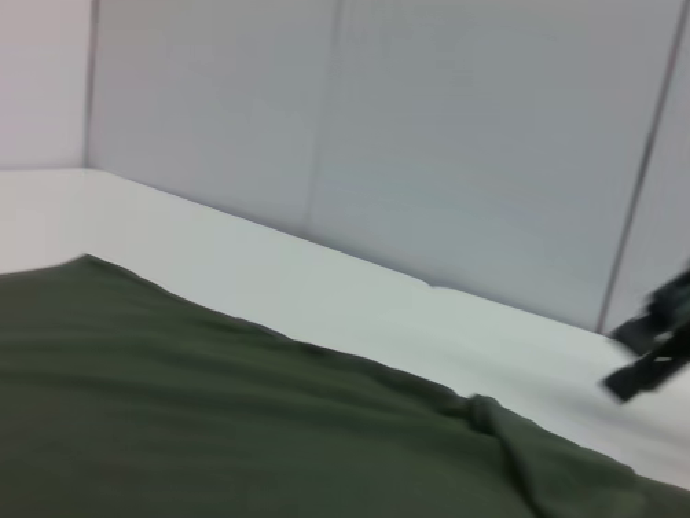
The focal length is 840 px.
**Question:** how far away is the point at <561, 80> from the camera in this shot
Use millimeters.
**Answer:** Around 888 millimeters

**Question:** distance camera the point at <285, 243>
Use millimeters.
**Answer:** Around 1037 millimeters

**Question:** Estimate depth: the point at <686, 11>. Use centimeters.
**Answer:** Around 82.0 centimeters

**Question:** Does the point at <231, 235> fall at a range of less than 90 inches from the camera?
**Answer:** Yes

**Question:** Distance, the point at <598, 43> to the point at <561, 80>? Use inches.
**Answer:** Around 1.9 inches

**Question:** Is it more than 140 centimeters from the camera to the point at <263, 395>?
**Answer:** No

